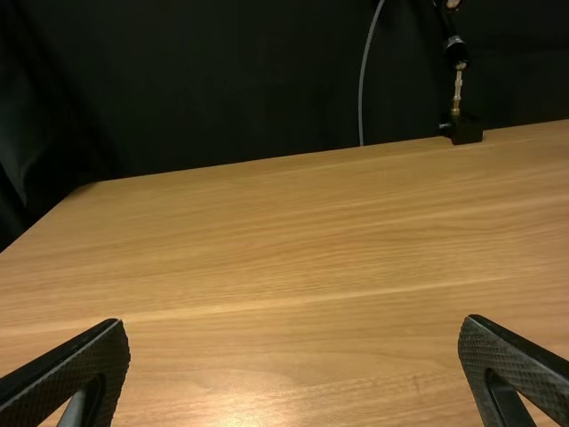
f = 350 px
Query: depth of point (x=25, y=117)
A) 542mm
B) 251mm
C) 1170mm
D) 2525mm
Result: A)
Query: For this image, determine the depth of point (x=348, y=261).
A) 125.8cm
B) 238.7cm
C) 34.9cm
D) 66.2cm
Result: C)
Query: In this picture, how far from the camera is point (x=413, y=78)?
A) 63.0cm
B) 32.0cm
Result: A)
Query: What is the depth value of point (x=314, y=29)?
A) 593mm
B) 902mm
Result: A)
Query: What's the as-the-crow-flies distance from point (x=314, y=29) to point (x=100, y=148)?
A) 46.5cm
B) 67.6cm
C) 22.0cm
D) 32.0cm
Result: A)
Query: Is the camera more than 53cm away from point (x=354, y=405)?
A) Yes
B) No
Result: B)
